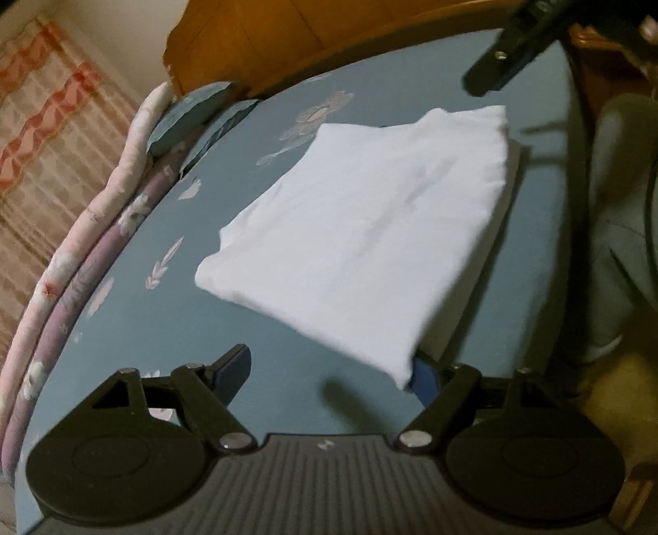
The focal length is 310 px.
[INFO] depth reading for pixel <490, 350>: 13.8cm
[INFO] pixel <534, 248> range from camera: 15.3cm
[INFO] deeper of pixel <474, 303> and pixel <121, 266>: Pixel <121, 266>
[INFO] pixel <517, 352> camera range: 12.9cm
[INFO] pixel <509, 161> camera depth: 17.4cm
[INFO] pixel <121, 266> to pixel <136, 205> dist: 29.3cm
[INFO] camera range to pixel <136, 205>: 90.6cm
